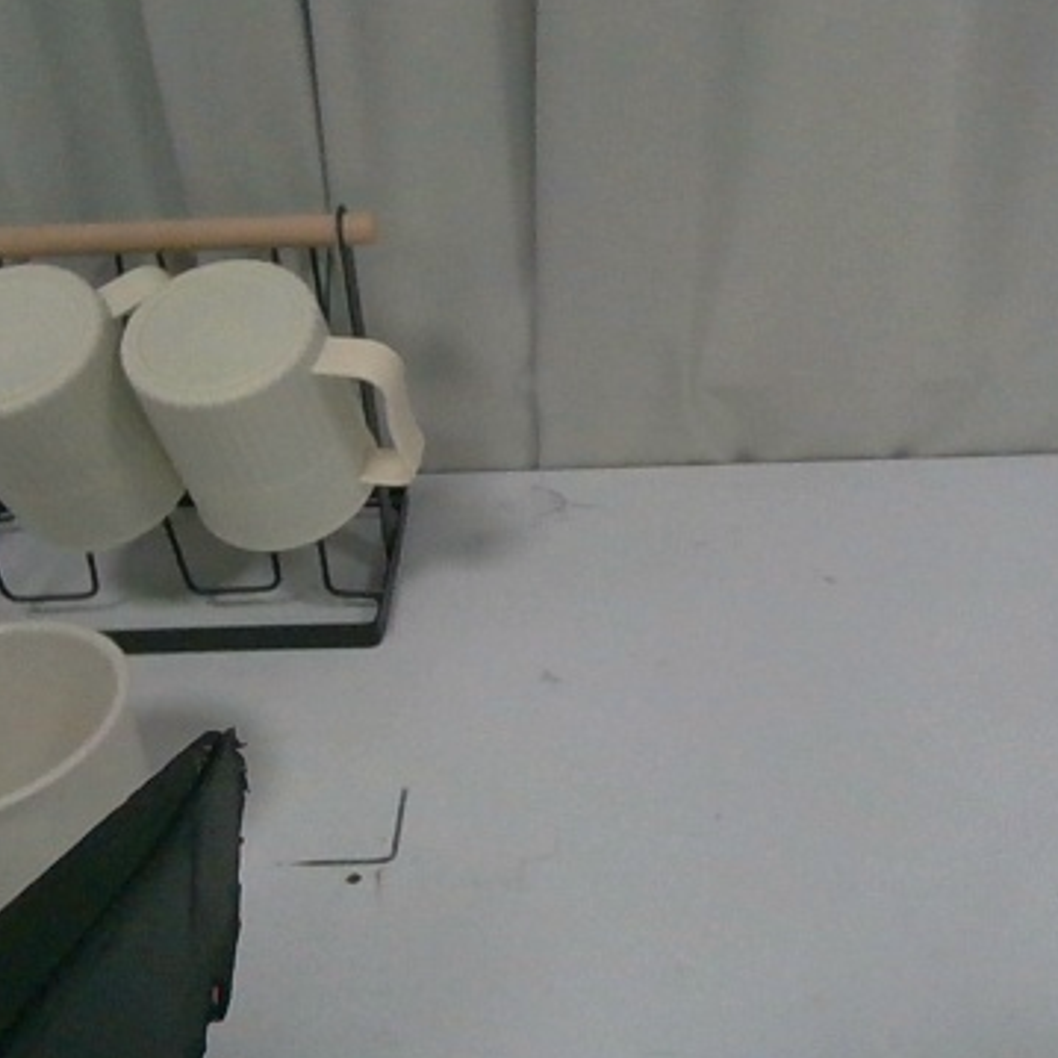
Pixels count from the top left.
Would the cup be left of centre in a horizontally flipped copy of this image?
no

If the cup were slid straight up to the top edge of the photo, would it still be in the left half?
yes

